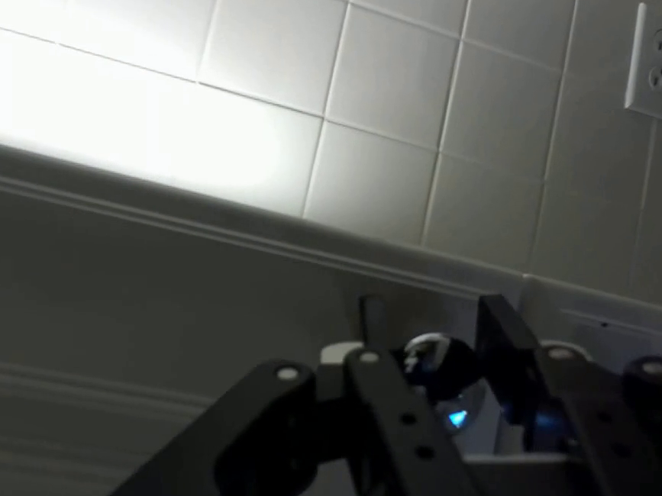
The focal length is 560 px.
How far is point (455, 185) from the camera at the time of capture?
0.509 metres

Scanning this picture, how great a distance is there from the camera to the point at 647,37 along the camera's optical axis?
1.843 ft

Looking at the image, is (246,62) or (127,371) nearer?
(127,371)

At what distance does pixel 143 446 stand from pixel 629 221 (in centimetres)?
52.4

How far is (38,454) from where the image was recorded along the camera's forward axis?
15.4 cm

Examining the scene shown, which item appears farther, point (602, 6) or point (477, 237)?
point (602, 6)

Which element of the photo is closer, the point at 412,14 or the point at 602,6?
the point at 412,14

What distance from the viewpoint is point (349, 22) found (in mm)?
499

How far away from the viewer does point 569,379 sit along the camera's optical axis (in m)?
0.116

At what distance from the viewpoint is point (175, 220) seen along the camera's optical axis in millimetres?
163

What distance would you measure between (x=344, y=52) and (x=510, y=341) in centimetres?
40.9

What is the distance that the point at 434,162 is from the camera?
507 millimetres

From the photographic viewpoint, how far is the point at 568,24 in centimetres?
54.4

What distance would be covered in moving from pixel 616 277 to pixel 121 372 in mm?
507

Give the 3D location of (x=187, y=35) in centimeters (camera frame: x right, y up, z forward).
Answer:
(-11.9, 17.6, 47.0)

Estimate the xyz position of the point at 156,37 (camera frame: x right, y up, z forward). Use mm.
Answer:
(-143, 173, 465)

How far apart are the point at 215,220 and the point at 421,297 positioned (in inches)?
2.71
